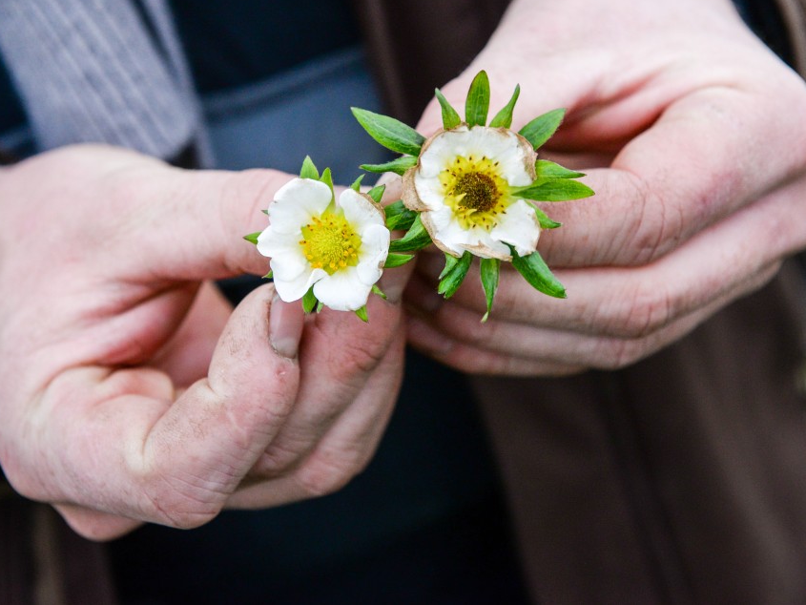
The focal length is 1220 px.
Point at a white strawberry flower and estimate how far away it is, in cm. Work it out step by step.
Pixel: (474, 192)
Edges: (437, 134), (521, 256)
Apparent span = √((521 − 437)² + (256 − 134)²) = 148 px
Actual span ≈ 3.2 cm
Depth = focal length × actual span / apparent span = 1220 × 3.2 / 148 = 26.4 cm
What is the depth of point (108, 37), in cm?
34.4
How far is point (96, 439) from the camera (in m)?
0.288
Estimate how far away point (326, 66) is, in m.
0.386
